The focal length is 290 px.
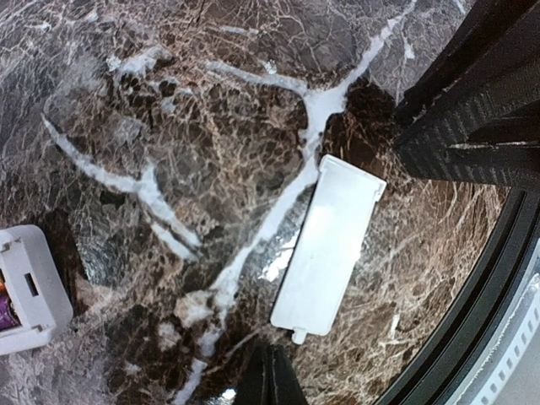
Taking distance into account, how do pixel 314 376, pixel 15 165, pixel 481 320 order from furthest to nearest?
pixel 481 320
pixel 314 376
pixel 15 165

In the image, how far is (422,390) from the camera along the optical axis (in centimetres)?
11.4

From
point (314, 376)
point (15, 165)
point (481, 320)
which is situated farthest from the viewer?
point (481, 320)

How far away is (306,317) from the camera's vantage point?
9.7cm

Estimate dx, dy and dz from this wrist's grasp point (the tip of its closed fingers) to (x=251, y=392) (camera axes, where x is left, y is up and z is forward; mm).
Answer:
(5, 6, -29)

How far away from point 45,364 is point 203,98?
0.377 ft

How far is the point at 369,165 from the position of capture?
0.10 metres

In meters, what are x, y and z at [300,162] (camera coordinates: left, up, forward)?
(-0.013, 0.014, 0.097)

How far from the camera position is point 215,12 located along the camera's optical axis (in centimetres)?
9.0

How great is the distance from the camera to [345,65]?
101 millimetres

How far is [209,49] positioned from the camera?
0.09 m

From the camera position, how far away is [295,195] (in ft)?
0.32

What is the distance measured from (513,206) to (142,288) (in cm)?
19.7

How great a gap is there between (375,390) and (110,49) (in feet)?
0.58

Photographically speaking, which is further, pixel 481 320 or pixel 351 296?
pixel 481 320

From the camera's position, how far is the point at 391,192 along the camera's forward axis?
0.11m

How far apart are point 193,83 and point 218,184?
0.114 feet

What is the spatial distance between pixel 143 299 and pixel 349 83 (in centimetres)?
10.8

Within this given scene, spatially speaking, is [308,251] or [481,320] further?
[481,320]

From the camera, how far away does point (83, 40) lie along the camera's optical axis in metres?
0.08

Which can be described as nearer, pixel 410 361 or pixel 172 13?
pixel 172 13

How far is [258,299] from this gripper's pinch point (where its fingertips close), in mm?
22

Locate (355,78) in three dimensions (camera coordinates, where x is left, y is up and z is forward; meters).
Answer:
(-0.036, 0.049, 0.102)

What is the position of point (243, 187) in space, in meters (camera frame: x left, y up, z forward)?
(0.006, 0.005, 0.093)

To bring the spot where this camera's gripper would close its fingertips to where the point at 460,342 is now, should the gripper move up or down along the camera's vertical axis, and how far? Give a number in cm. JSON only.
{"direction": "down", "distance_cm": 2.1}

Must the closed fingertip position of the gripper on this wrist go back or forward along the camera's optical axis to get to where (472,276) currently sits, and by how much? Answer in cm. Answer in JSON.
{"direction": "forward", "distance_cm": 2.7}
